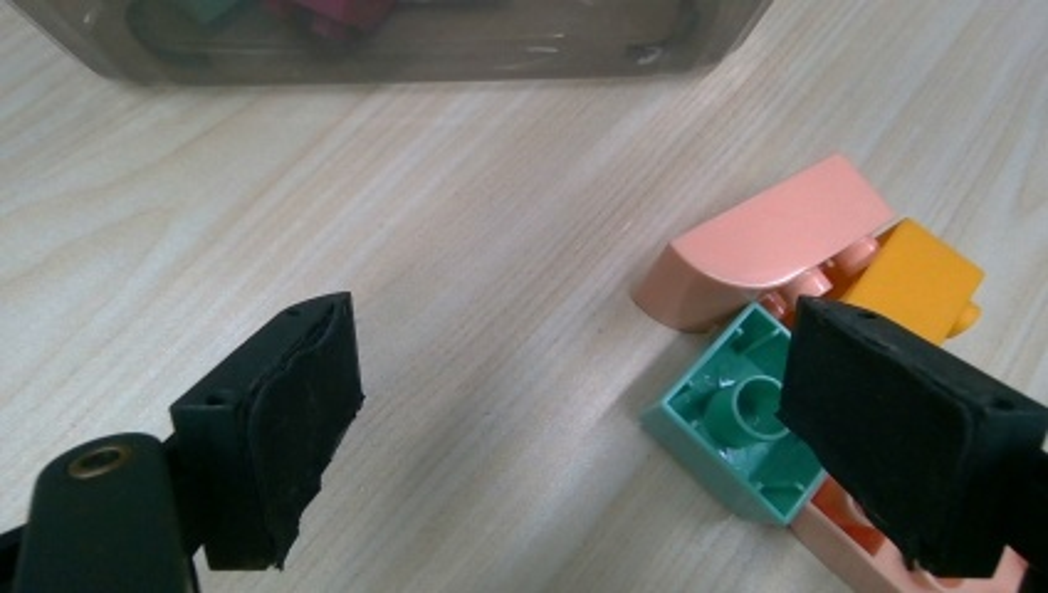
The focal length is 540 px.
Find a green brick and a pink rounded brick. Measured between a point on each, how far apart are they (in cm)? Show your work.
Green brick: pixel (730, 426), depth ≈ 11.0 cm
Pink rounded brick: pixel (772, 240), depth ≈ 11.1 cm
Difference in the image plane ≈ 3.9 cm
Depth difference = 11.1 - 11.0 = 0.1 cm
Distance = sqrt(difference in the image plane^2 + depth difference^2) = sqrt(3.9^2 + 0.1^2) = 3.9 cm
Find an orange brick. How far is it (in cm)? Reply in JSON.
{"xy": [915, 277], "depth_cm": 10.9}
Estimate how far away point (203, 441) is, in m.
0.06
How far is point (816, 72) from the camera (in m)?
0.17
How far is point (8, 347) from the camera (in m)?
0.13
